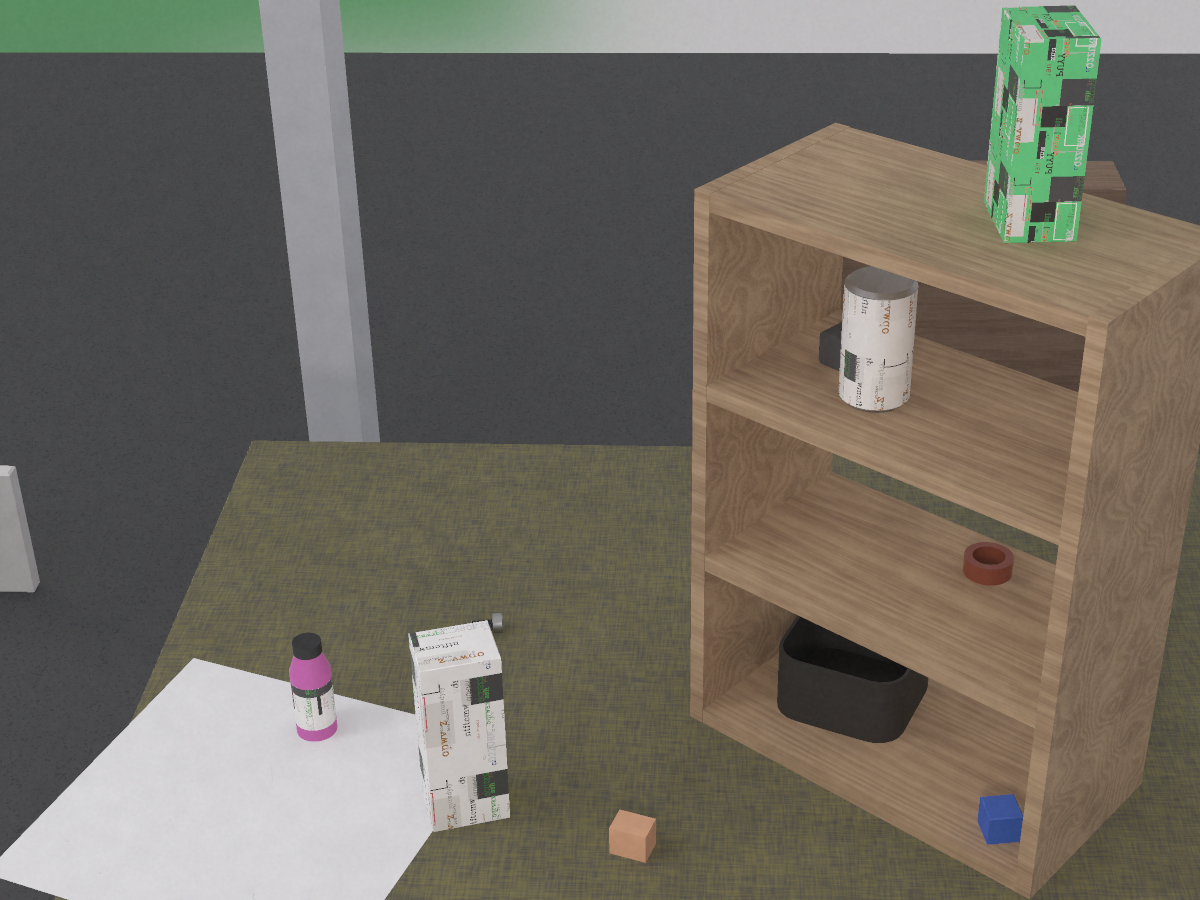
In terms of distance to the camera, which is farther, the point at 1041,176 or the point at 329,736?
the point at 329,736

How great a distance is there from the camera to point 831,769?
6.138ft

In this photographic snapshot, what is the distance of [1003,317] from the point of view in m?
3.353

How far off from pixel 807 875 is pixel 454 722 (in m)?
0.368

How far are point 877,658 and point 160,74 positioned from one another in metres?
4.557

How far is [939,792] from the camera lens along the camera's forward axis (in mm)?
1838

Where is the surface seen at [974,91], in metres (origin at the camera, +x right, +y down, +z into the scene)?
(1.156, -1.107, 5.708)

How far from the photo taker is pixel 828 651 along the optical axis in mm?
2035

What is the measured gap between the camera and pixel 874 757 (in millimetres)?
1886

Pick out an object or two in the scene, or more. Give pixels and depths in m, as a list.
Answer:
- bottle (312,689): 1.915 m
- bolt (495,622): 2.095 m

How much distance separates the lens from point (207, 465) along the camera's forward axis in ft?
12.694

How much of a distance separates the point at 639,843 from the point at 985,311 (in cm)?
181.9

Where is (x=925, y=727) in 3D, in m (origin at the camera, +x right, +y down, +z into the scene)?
(0.339, 0.289, 1.925)

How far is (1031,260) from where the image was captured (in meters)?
1.525

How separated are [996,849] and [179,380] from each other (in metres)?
2.819

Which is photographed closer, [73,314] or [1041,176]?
[1041,176]

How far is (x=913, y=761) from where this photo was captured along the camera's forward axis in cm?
187.9

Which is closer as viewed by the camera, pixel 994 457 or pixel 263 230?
pixel 994 457
